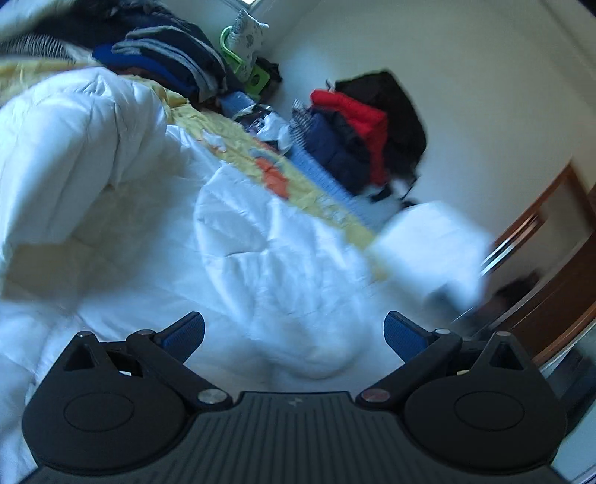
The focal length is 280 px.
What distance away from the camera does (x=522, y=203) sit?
5.487ft

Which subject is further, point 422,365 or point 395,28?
point 395,28

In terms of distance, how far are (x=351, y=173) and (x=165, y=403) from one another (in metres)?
1.595

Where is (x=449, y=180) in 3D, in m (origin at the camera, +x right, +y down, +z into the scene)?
(1.213, -0.529, 1.902)

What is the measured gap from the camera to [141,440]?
0.040 m

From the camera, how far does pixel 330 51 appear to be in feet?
6.776

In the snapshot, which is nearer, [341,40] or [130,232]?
[130,232]

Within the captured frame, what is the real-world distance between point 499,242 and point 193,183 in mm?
2421

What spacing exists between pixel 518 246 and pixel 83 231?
4251 millimetres

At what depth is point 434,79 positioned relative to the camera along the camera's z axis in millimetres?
1755

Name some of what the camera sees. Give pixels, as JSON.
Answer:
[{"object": "white quilted jacket", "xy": [260, 260]}, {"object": "yellow bedspread", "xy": [223, 130]}]

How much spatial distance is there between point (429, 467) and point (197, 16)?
2268 millimetres

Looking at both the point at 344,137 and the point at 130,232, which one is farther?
the point at 344,137

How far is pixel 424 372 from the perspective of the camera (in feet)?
0.224

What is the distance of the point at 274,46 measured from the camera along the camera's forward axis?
7.348 feet

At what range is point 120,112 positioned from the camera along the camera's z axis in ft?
0.481

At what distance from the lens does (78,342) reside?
73 millimetres

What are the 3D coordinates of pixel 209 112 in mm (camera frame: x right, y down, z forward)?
(-194, -309, 564)
